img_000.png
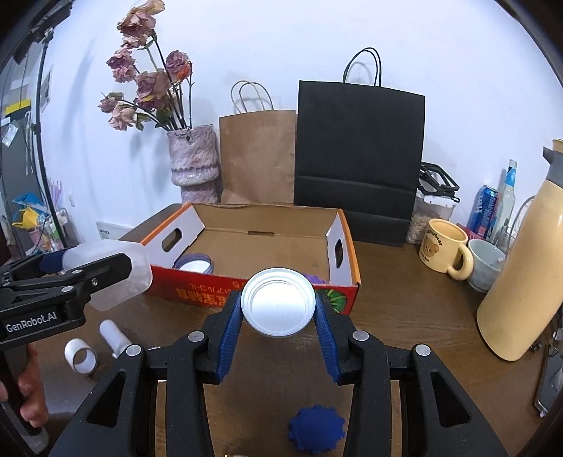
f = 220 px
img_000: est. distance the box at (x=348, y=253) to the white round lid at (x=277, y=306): 20.5cm
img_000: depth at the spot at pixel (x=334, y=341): 7.3cm
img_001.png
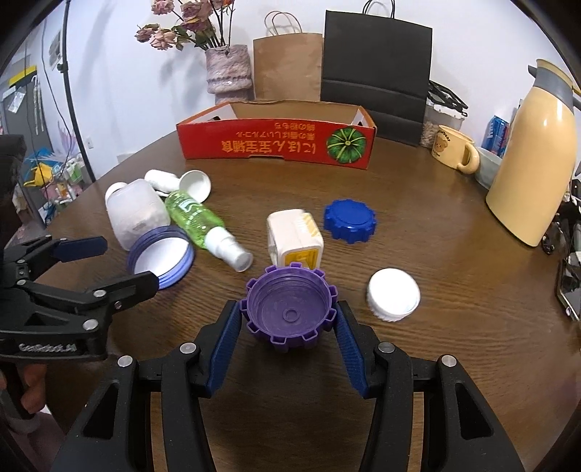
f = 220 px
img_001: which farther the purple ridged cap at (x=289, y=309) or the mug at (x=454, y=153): the mug
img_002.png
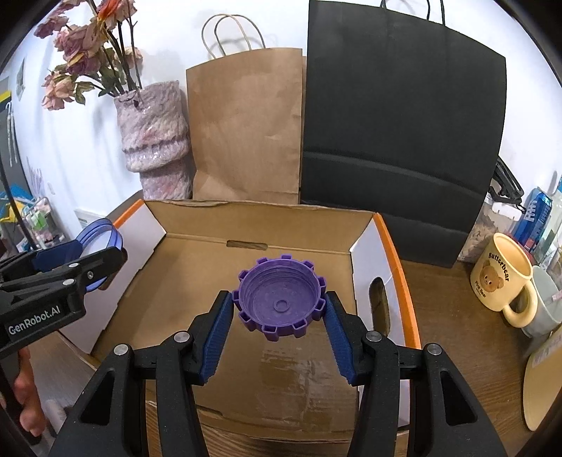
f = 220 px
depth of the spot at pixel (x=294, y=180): 29.4cm
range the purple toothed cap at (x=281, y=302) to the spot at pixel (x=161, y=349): 7.3cm
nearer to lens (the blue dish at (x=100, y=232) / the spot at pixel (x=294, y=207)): the blue dish at (x=100, y=232)
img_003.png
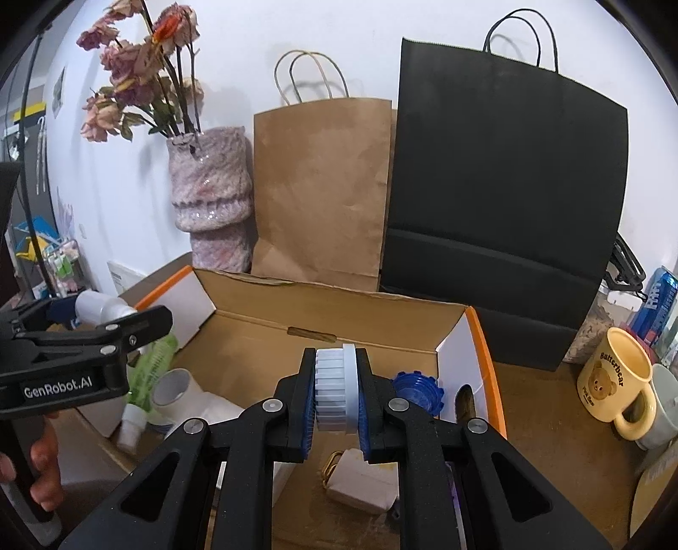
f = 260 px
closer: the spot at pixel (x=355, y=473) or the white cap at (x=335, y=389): the white cap at (x=335, y=389)
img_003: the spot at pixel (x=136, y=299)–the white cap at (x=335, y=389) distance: 41.9cm
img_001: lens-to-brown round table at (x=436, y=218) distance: 23.2cm
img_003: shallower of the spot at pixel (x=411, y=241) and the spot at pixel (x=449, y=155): the spot at pixel (x=449, y=155)
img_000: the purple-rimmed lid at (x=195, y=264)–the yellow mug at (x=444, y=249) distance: 45.5cm
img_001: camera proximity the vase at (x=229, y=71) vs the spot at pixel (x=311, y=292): the spot at pixel (x=311, y=292)
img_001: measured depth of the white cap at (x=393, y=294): 14.3cm
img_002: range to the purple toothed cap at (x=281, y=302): 12.0cm
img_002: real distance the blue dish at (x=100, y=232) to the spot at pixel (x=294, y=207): 20.7cm
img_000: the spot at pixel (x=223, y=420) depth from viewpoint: 14.9cm
